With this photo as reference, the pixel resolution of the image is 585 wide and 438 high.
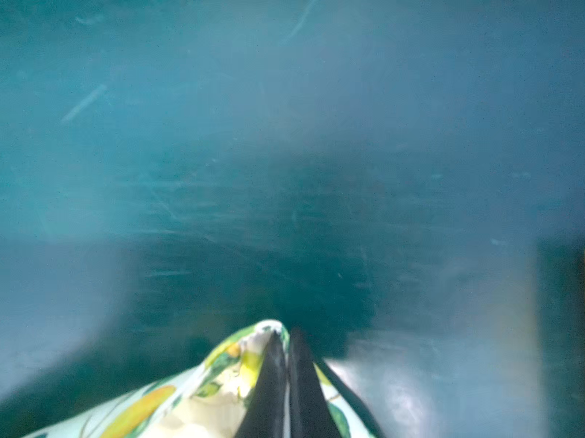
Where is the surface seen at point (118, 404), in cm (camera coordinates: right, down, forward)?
(-7.0, 7.0, 9.6)

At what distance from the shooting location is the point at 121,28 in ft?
0.30

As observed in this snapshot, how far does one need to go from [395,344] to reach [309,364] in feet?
0.12

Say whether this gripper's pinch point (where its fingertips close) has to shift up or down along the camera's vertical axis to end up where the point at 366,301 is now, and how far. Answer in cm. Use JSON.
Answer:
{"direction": "up", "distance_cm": 1.9}

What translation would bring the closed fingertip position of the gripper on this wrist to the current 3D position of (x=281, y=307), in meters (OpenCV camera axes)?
(0.001, -0.015, 0.002)

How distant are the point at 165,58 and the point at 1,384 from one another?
0.518 ft

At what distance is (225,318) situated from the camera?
0.10m

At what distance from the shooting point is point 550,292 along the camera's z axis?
93 millimetres

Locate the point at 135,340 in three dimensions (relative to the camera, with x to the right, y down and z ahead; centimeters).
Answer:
(-6.8, 4.9, 10.3)

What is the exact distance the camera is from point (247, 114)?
0.09m

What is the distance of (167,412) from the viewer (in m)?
0.09

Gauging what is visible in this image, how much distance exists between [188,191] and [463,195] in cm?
10.3

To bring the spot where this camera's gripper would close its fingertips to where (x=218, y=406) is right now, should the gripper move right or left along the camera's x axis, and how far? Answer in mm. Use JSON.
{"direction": "left", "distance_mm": 22}

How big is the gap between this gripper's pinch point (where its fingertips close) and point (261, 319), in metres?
0.01

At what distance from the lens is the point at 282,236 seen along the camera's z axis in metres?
0.10

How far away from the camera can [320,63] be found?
0.09 metres

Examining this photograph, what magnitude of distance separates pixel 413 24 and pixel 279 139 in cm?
5.9

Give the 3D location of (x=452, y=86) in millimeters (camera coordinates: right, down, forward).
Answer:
(56, -43, 88)

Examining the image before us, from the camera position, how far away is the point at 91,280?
0.10 meters

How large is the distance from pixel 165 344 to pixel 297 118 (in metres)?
0.10

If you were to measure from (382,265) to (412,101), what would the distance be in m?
0.06

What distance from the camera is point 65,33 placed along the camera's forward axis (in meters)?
0.09
